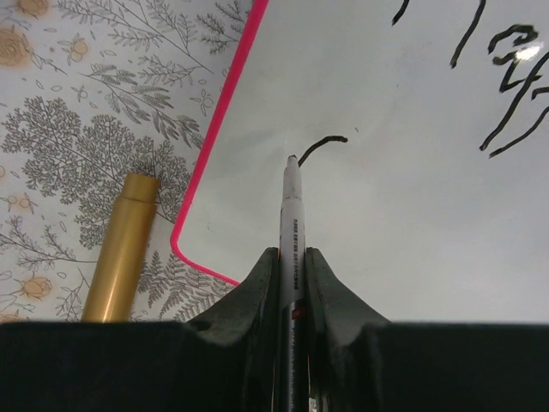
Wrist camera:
i need the depth for the point at x=211, y=83
Roughly is fine.
Answer: roughly 32 cm
Compute the depth of the point at x=417, y=45 in camera coordinates. Roughly is fine.
Answer: roughly 15 cm
Which one is deeper in the image, the point at x=8, y=185 or the point at x=250, y=303?
Answer: the point at x=8, y=185
What's the as-the-crow-flies distance from the point at x=39, y=376 to the point at x=367, y=184? Roughly is fine.
Answer: roughly 19 cm
What's the distance from my viewpoint to the point at x=39, y=376? Roughly is fine.
Answer: roughly 3 cm
